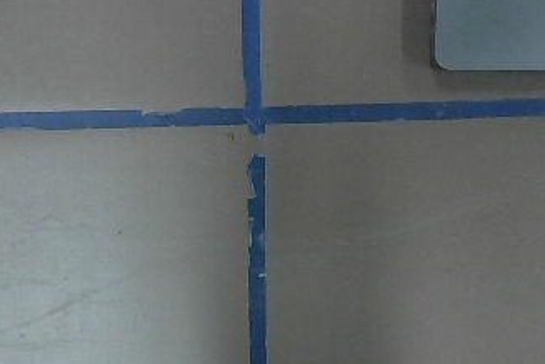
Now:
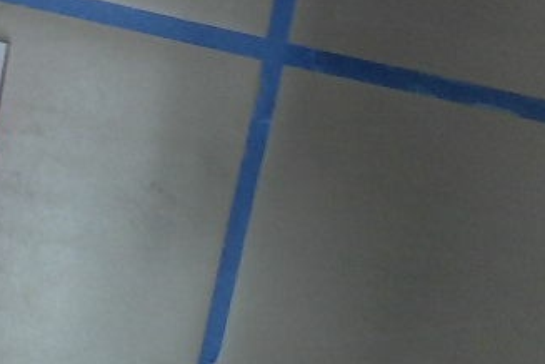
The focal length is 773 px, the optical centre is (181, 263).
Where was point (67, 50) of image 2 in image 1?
out of view
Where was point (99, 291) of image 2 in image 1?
out of view
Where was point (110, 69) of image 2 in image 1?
out of view
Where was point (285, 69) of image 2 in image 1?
out of view
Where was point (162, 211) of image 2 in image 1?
out of view
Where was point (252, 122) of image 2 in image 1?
out of view
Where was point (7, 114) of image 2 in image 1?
out of view
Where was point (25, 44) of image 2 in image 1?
out of view
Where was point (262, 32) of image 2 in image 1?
out of view
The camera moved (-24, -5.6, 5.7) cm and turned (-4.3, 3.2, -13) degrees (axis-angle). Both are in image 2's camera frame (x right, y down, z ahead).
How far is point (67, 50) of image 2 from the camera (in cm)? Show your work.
Same point in image 1: out of view, so can't triangulate
Depth by eye: about 35.8 cm
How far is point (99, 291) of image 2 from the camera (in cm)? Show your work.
Same point in image 1: out of view, so can't triangulate
Depth by eye: about 38.4 cm
